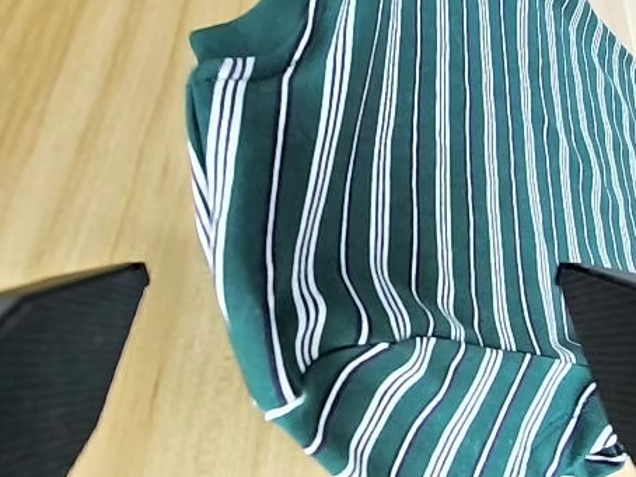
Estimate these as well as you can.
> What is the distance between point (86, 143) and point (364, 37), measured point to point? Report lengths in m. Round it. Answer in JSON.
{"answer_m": 0.14}
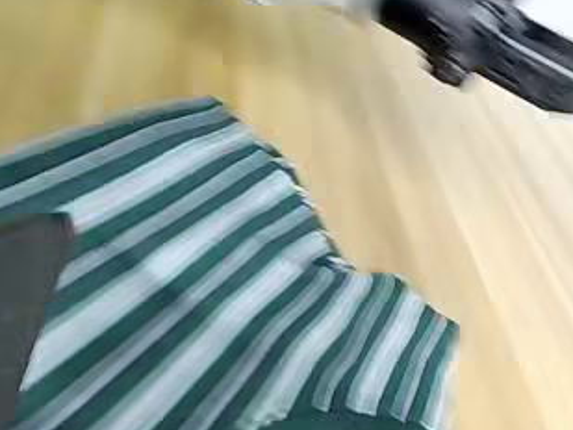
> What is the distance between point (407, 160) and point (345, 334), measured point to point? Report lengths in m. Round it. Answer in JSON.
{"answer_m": 0.21}
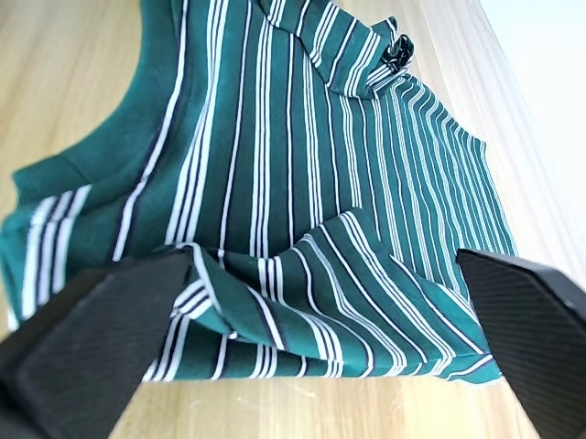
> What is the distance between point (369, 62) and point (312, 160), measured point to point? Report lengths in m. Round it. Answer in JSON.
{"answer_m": 0.13}
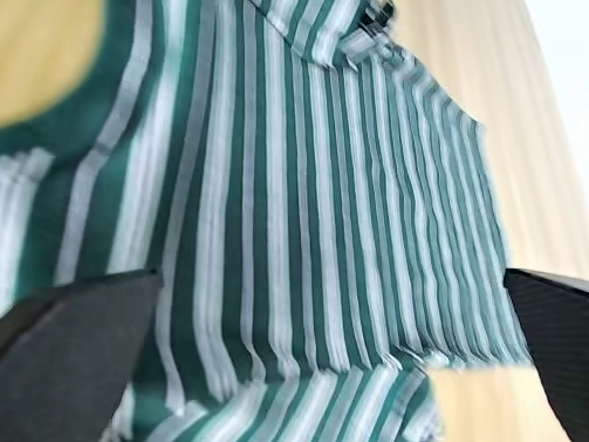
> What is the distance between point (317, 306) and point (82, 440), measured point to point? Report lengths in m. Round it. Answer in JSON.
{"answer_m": 0.16}
